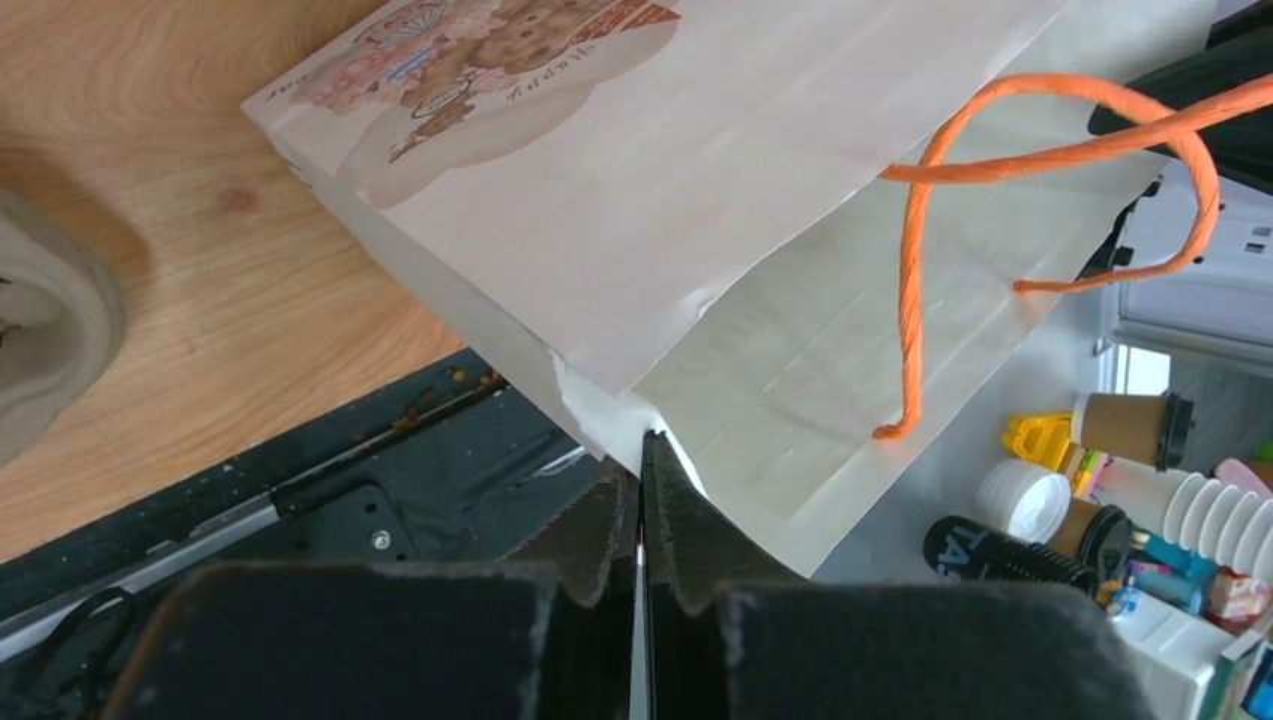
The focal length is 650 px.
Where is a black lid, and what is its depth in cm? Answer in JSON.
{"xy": [1177, 419], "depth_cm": 68.3}
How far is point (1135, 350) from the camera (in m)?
0.817
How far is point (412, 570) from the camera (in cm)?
3.4
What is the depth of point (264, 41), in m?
0.294
